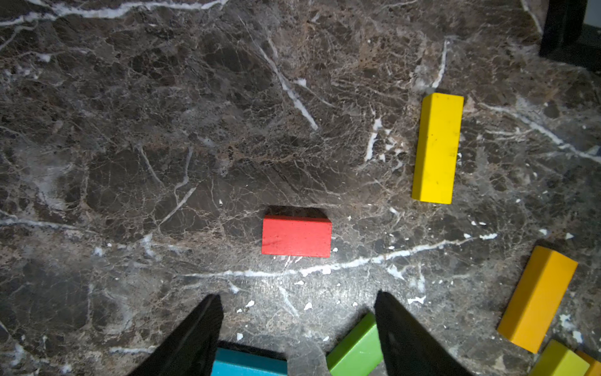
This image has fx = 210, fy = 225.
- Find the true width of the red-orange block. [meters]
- 0.031 m
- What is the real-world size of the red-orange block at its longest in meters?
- 0.059 m
